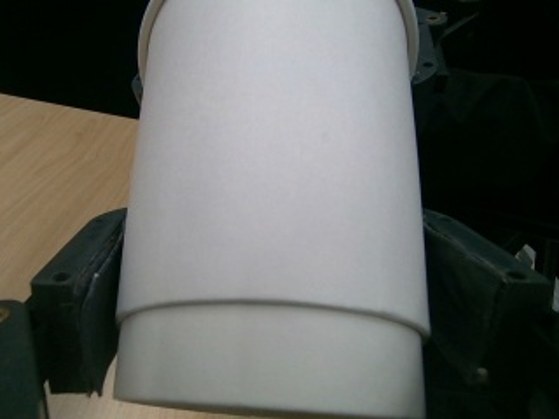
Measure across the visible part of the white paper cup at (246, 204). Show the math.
Real size ≈ 5.4 cm
Edges: (131, 201), (419, 209)
Size in pixels = sqrt((419 - 131)^2 + (209 - 201)^2) = 288 px
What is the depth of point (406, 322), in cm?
6.2
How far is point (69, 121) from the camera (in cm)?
50.8
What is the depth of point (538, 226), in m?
0.378
